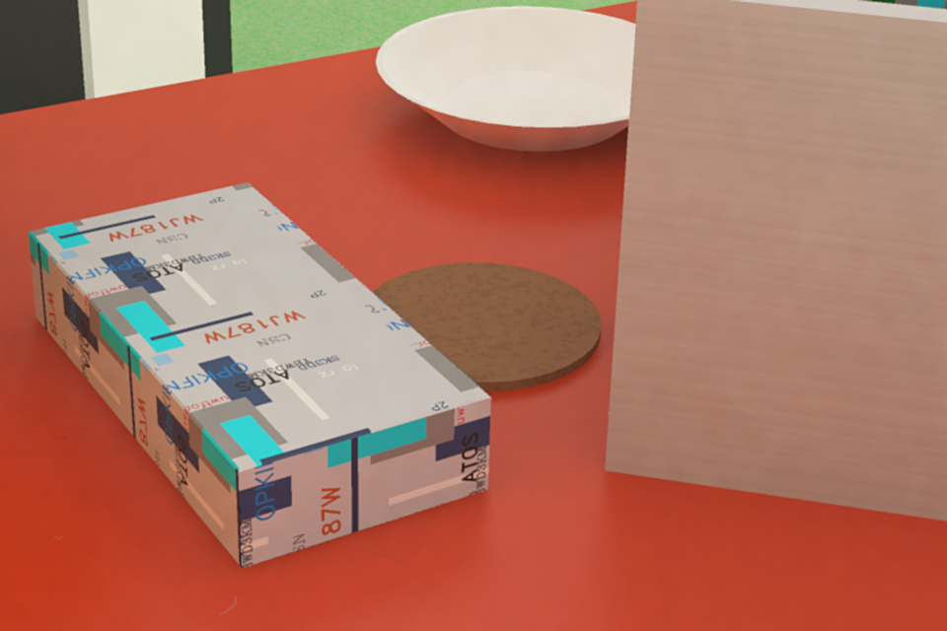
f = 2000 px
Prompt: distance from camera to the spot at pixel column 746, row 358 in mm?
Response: 642mm

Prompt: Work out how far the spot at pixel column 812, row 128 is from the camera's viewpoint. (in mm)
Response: 600mm

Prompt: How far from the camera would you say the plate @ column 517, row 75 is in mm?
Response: 965mm

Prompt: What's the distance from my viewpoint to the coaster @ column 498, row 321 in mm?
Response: 754mm

